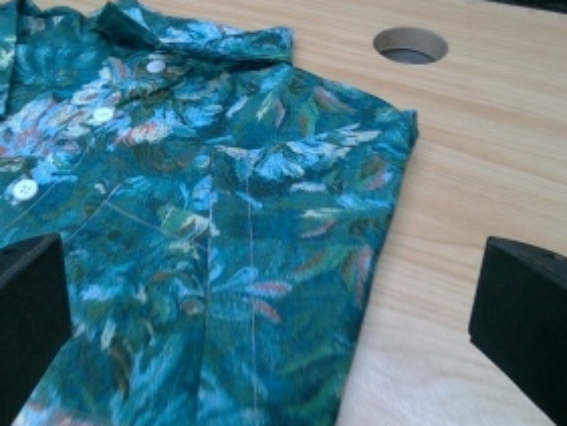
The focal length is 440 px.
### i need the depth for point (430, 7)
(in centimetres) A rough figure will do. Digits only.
36

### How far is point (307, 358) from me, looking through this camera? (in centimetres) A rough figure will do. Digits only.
16

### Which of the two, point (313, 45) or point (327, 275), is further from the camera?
point (313, 45)

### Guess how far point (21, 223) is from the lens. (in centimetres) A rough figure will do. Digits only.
20

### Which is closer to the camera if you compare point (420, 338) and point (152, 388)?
point (152, 388)

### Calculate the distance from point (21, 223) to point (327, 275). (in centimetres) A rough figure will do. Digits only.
15

